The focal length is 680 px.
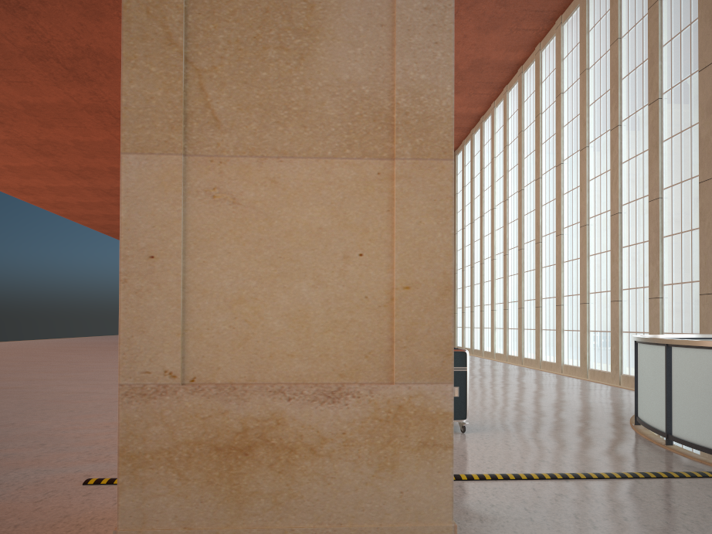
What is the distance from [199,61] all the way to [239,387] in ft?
9.79

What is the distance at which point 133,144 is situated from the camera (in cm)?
626

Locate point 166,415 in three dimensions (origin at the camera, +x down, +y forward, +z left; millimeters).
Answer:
(1328, 6070, 1697)

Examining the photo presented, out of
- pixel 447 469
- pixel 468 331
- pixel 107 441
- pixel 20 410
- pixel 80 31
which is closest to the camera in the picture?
pixel 447 469

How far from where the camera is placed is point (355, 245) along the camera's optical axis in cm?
631

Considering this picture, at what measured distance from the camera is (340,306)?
20.5 feet

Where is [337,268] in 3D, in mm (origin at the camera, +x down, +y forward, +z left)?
(17, 6287, 166)

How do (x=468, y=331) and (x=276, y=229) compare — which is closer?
(x=276, y=229)

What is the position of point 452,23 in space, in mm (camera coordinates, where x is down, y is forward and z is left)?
(-2253, 6500, -902)

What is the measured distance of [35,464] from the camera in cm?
959

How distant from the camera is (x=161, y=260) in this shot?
6.18 meters

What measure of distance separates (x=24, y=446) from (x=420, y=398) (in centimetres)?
782

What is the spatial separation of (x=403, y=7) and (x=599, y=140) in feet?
83.8

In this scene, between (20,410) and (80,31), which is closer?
(20,410)

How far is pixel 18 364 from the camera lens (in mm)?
32599

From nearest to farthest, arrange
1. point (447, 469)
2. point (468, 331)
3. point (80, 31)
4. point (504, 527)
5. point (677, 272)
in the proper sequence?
point (447, 469)
point (504, 527)
point (677, 272)
point (80, 31)
point (468, 331)

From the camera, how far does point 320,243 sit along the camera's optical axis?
630 centimetres

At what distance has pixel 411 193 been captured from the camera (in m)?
6.35

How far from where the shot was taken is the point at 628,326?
26397 mm

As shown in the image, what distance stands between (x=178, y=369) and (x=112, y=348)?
51027 millimetres

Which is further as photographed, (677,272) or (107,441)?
(677,272)

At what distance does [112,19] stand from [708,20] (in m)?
27.7

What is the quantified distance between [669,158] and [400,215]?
20.5 meters
